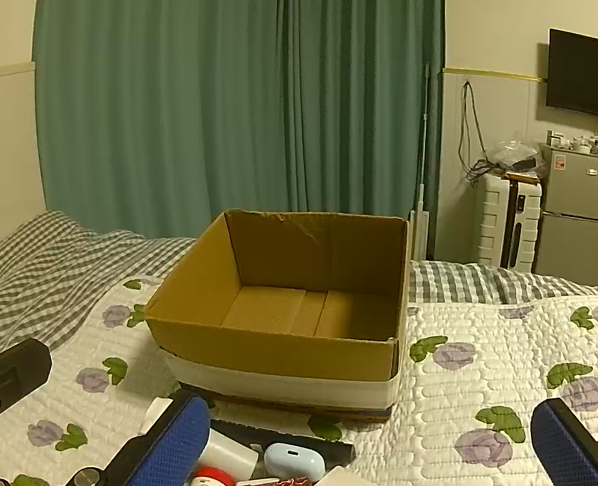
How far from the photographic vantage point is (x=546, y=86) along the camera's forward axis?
1.611 m

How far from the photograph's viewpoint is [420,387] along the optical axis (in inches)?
13.47

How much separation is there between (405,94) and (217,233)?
1.902 metres

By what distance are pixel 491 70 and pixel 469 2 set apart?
0.428 m

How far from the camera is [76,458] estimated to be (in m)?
0.282

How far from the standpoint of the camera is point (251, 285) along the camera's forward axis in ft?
1.665

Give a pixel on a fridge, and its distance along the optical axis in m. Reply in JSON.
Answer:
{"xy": [580, 216], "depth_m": 1.411}

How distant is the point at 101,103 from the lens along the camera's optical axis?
114.3 cm

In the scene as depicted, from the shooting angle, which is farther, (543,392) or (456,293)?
(456,293)

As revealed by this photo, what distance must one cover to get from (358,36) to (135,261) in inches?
76.24

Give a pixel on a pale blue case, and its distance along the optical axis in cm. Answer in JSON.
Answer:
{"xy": [294, 460], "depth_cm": 26.2}

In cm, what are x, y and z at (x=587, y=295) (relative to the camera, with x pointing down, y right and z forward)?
(6.0, 37.0, 39.6)

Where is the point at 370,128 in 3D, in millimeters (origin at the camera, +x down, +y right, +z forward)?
(-668, 393, 2147)

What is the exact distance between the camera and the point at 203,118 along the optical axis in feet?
5.401

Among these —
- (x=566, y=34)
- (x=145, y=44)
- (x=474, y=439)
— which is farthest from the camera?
(x=566, y=34)

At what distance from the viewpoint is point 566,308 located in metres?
0.371

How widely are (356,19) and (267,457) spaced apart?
2272 millimetres

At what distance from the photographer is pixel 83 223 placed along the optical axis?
115.4cm

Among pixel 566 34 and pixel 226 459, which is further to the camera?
pixel 566 34
